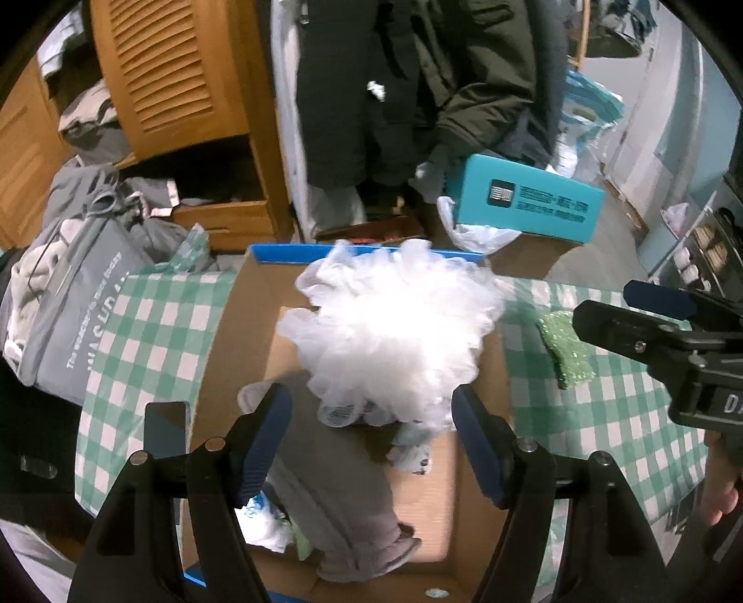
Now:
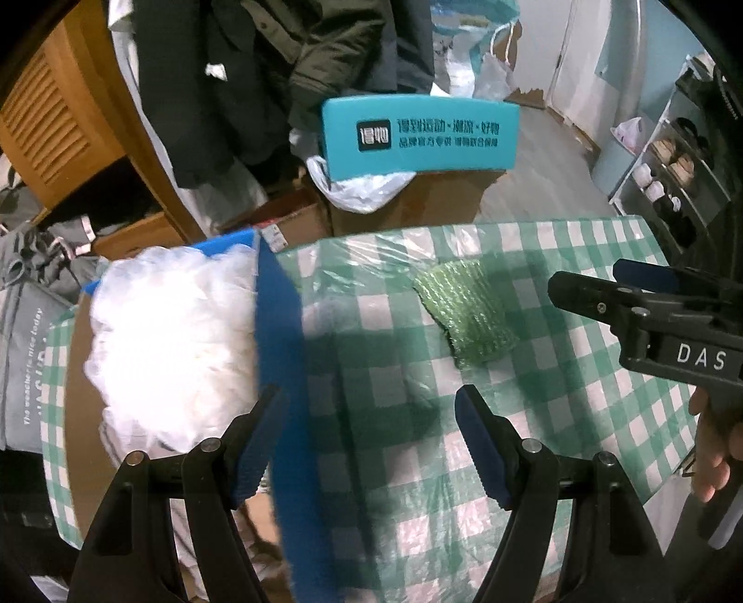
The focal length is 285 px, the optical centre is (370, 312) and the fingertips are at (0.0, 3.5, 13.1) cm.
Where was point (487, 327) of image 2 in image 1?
[579, 362]
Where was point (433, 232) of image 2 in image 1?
[550, 286]
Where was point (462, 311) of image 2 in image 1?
[566, 348]
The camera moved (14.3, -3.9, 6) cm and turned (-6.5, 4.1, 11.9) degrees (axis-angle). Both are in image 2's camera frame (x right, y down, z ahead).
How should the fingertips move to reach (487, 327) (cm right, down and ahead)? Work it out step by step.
Same point in image 1: (579, 362)
Lens distortion: too large to triangulate
Depth by eye ≈ 25.3 cm
Right of the camera ≈ 11.0 cm
Down from the camera ≈ 1.4 cm
Offset = (right, down, depth) - fingertips = (11.0, 1.4, 25.3) - (0.0, 3.5, 13.1) = (11.0, -2.1, 12.2) cm
Would closing now pinch that exact spot? no
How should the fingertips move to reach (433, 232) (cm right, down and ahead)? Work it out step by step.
Same point in image 1: (550, 286)
Lens distortion: too large to triangulate
Depth by eye ≈ 29.0 cm
Right of the camera ≈ 6.8 cm
Down from the camera ≈ -8.5 cm
Offset = (right, down, depth) - fingertips = (6.8, -8.5, 29.0) - (0.0, 3.5, 13.1) = (6.8, -12.0, 15.9) cm
Would closing now pinch that exact spot? no
